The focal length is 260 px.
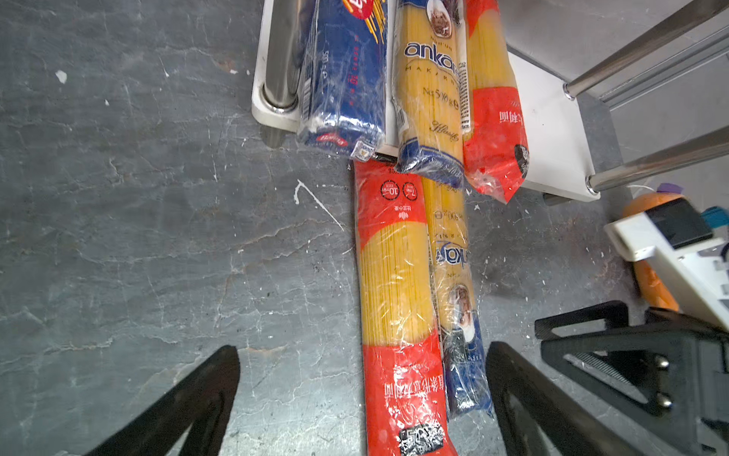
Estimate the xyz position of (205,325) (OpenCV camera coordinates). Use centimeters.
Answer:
(-13.0, 8.3, 20.8)

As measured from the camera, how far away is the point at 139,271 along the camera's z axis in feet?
0.654

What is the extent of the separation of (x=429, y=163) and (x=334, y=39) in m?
0.118

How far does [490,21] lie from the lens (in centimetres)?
29.1

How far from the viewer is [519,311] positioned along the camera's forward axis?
356 millimetres

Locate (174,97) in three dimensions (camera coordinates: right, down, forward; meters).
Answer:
(-0.178, -0.104, 0.239)

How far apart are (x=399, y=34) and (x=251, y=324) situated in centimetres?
30.0

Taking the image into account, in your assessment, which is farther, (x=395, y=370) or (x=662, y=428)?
(x=395, y=370)

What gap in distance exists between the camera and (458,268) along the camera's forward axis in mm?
287

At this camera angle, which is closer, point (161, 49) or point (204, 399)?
point (204, 399)

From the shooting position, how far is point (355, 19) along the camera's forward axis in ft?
0.660

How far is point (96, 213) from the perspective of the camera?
197 mm

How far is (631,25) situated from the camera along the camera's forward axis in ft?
1.696

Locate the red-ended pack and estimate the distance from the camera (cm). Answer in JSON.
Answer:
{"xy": [395, 295], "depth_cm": 25.0}

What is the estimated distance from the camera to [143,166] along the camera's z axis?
0.710 ft

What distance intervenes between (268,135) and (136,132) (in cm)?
10.8

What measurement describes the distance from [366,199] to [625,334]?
0.716 feet

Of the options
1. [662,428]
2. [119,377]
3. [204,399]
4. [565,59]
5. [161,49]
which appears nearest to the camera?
[204,399]
